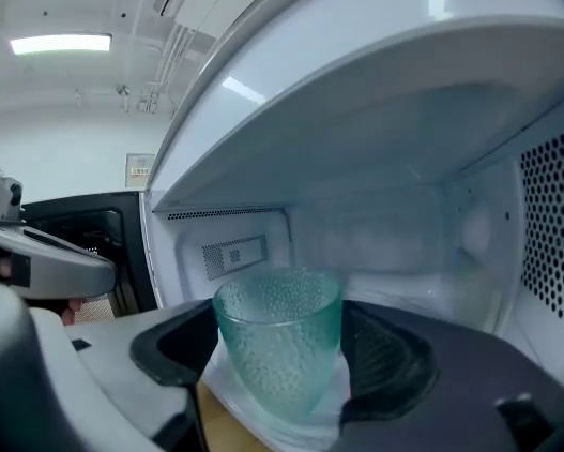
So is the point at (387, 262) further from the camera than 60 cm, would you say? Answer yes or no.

No

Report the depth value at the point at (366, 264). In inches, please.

Roughly 11.1 in

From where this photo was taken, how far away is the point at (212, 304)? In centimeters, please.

Roughly 7.9 cm

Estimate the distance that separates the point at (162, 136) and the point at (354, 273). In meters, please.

Roughly 3.187 m

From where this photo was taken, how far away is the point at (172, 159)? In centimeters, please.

Roughly 7.7 cm

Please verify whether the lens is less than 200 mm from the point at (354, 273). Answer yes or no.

No

